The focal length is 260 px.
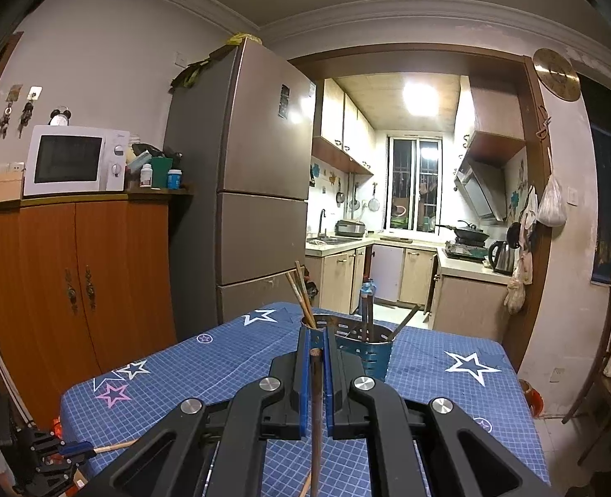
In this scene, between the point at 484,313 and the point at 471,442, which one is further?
the point at 484,313

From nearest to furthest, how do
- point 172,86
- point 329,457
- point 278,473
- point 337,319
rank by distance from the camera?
point 278,473, point 329,457, point 337,319, point 172,86

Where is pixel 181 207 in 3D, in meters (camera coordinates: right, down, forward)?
(-0.556, -0.191, 1.052)

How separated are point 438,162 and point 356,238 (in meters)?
1.630

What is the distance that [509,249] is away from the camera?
1.259 meters

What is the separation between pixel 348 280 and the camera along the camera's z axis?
7.567 feet

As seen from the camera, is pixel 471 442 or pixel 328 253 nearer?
pixel 471 442

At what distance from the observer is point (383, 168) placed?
10.897 feet

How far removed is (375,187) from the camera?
3.387m

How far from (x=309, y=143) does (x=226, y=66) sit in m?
0.600

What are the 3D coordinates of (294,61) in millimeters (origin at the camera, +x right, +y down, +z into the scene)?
(-91, -1300, 1429)

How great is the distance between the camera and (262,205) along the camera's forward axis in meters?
1.051

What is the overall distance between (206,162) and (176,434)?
1.042 metres

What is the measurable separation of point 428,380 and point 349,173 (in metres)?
3.308

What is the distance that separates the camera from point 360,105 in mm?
2535

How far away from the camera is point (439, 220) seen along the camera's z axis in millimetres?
3108

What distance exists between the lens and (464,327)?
4.356 ft
